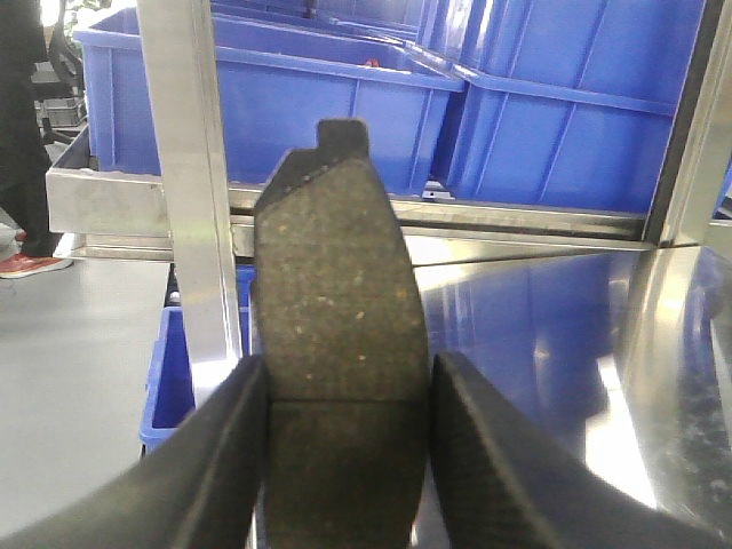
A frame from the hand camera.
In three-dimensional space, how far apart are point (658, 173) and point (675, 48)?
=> 17.2 cm
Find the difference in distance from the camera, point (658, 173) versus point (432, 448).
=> 70.1 cm
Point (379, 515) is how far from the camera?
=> 11.2 cm
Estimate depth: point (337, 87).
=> 71.3 cm
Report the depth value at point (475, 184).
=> 77.9 cm
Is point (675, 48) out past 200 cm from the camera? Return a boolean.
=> false
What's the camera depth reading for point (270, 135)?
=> 72.9 cm
